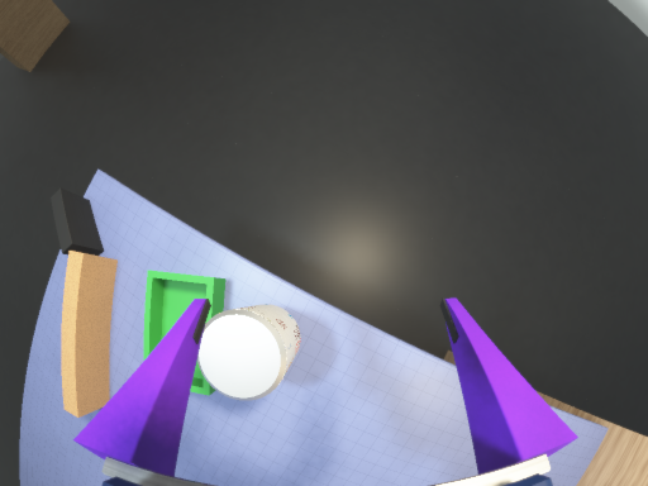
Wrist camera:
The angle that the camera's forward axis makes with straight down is 9°.
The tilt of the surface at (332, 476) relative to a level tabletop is 0°.
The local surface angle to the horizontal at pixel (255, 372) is 0°.
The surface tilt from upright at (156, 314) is 3°.
